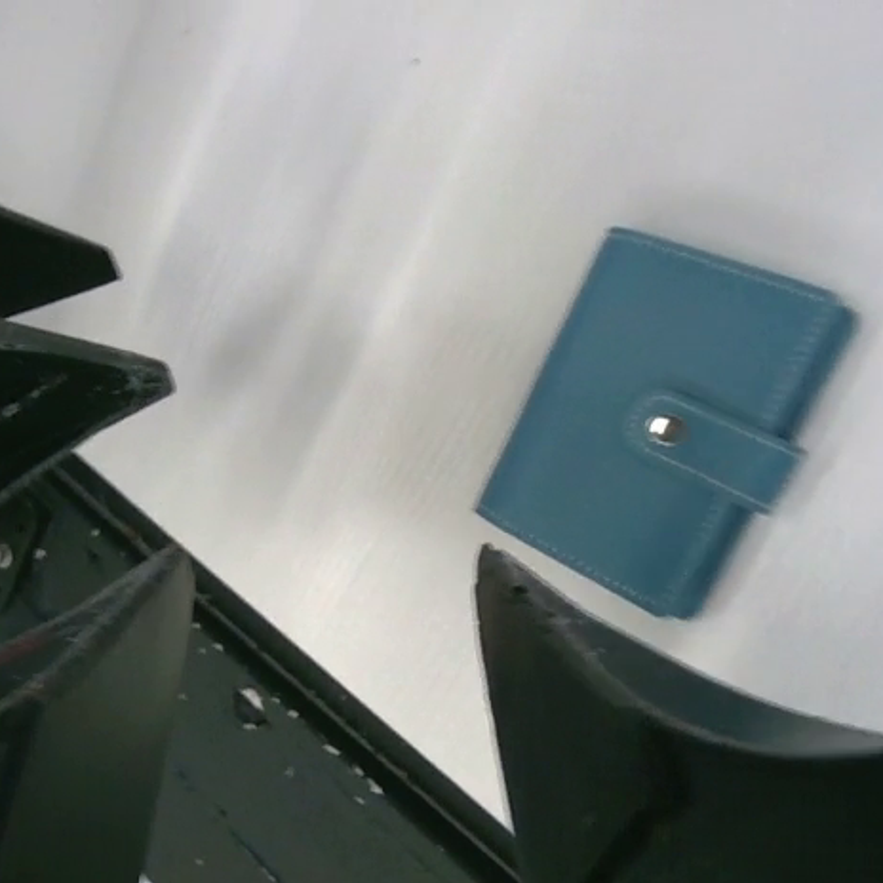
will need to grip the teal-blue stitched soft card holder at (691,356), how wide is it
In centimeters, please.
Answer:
7.9 cm
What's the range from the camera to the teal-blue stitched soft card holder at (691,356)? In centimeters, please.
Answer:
22.0 cm
